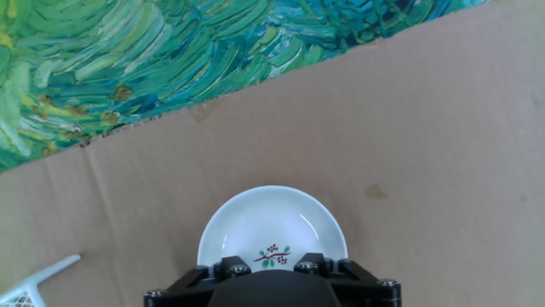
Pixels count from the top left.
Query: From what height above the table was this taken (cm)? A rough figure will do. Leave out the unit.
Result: 29
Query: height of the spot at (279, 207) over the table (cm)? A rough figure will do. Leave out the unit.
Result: 4
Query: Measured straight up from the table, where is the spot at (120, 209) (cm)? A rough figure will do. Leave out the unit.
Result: 0
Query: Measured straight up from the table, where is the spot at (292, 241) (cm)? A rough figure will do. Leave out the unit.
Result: 4
